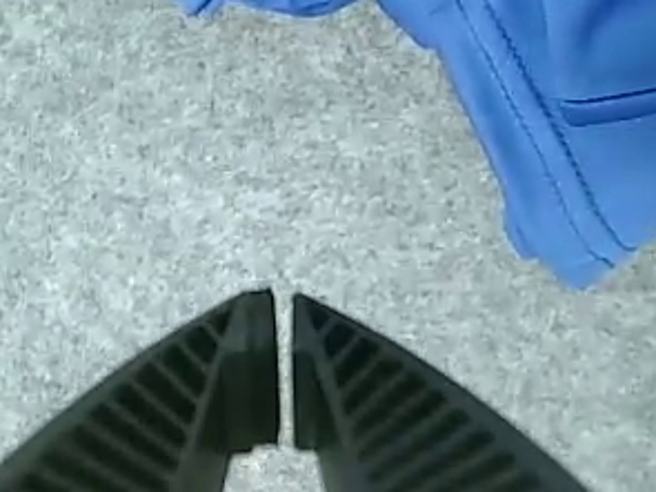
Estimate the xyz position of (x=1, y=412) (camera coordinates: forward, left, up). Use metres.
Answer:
(0.319, 0.101, -0.051)

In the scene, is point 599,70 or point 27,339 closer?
point 599,70

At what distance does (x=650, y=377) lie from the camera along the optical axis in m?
0.258

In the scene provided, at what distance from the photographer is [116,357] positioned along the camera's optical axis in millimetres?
305

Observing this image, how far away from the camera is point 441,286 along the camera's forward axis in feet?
0.893

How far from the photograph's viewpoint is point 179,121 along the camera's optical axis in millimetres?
291

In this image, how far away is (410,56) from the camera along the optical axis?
0.879 ft

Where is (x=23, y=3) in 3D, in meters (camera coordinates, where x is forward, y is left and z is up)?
(0.302, 0.093, 0.074)

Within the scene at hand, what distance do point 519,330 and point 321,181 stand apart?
0.067m

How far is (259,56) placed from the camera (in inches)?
11.06

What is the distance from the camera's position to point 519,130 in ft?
0.786

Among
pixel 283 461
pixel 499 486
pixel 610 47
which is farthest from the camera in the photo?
pixel 283 461

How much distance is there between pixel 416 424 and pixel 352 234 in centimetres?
17.3

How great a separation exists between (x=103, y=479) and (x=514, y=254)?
0.182m

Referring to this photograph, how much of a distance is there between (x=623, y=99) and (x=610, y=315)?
71 mm

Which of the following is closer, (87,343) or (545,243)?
(545,243)

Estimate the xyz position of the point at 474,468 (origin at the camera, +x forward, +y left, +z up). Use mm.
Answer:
(99, -14, -21)

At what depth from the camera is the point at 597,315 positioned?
0.855ft

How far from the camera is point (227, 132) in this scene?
0.286 m

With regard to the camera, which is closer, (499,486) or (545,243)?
(499,486)

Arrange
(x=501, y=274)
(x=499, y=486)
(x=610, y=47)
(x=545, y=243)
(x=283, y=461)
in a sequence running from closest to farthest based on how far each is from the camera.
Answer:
(x=499, y=486)
(x=610, y=47)
(x=545, y=243)
(x=501, y=274)
(x=283, y=461)

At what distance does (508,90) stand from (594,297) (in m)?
0.060

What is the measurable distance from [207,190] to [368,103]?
5.4 cm
